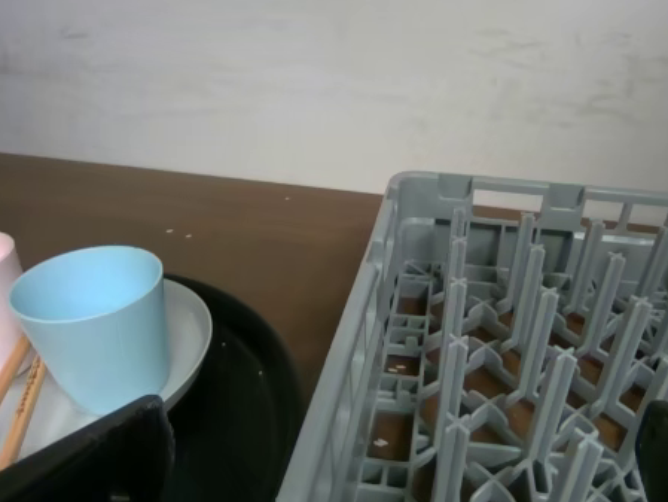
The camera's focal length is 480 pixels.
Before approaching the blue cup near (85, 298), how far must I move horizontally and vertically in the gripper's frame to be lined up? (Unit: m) left: 0.200 metres / down: 0.086 metres
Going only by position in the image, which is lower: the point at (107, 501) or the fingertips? the point at (107, 501)
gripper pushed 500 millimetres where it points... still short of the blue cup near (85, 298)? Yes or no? no
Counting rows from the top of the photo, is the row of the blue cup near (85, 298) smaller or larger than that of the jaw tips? smaller
